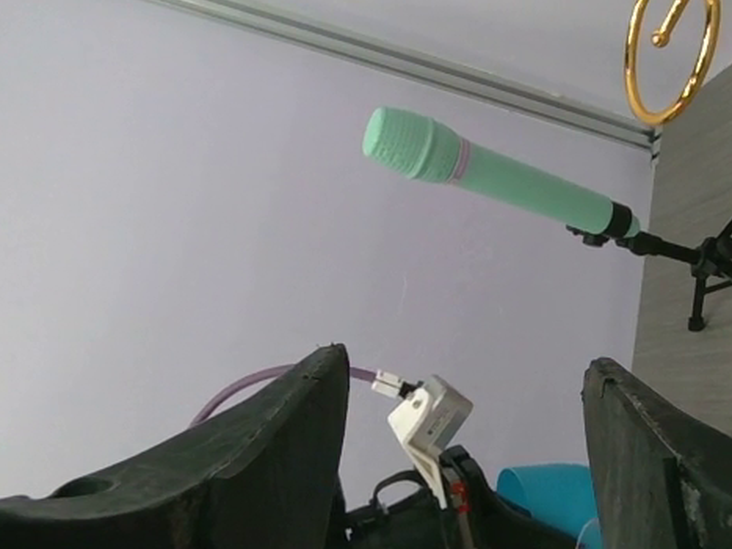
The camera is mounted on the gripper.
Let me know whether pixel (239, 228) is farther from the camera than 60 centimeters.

Yes

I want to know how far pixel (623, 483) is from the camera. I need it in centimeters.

10.3 centimeters

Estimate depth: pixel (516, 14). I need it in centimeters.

79.3 centimeters

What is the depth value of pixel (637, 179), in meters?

0.963 meters

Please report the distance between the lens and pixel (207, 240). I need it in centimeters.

86.9 centimeters

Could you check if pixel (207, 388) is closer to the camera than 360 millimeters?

No

